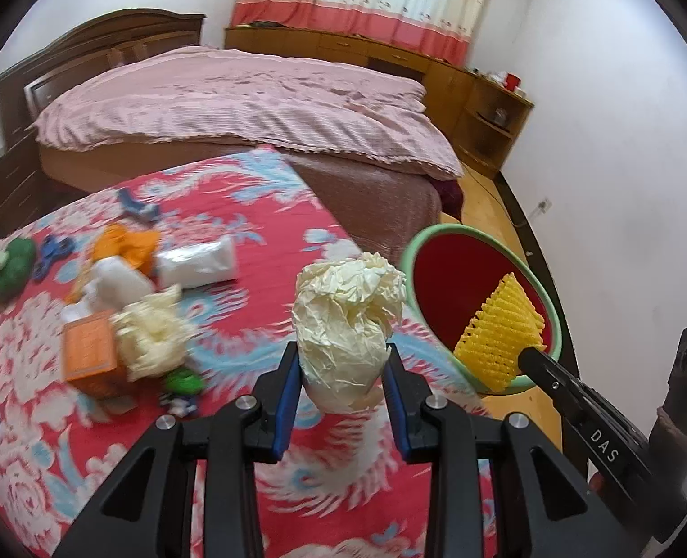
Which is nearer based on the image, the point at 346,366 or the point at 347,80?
the point at 346,366

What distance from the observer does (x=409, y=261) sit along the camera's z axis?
0.315 m

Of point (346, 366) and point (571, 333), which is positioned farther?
point (571, 333)

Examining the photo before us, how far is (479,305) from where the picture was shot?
1.451 ft

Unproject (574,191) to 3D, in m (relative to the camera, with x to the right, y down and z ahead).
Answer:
(1.221, -0.465, 1.032)

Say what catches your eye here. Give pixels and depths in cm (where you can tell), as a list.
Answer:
- white tissue pack (198, 263): 19.9 cm
- pink-covered bed (241, 103): 64.5 cm
- blue spinner (51, 252)
- red flowered tablecloth (268, 261): 24.7 cm
- green toy (11, 270)
- net (502, 333)

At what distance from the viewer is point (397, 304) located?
118 mm

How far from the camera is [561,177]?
1.143 meters

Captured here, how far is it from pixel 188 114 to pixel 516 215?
1901mm

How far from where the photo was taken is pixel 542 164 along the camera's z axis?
52.77 inches

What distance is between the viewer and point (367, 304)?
11.1cm

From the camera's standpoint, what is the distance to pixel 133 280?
0.159 metres

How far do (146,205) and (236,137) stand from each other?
46.0cm

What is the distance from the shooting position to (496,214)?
164.3 cm

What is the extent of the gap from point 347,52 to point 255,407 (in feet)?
10.040

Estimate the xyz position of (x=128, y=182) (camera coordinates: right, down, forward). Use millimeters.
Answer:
(-302, -135, 284)

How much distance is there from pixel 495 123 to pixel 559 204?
3.715 feet
